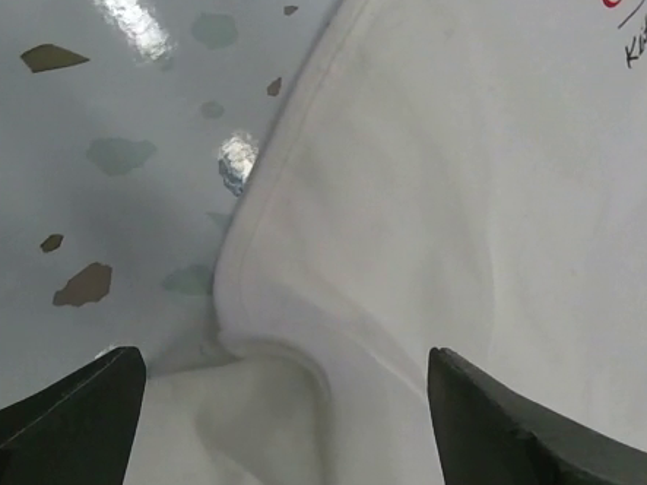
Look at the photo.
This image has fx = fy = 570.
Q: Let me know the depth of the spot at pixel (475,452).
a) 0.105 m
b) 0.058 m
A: a
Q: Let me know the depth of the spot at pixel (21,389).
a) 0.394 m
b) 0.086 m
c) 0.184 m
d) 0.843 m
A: c
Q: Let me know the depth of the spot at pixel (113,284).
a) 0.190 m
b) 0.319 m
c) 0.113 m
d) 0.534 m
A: a
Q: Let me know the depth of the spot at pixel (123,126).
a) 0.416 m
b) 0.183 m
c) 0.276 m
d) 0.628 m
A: b
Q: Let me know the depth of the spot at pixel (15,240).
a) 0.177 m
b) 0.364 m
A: a
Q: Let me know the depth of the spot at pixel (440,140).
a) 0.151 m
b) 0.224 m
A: b
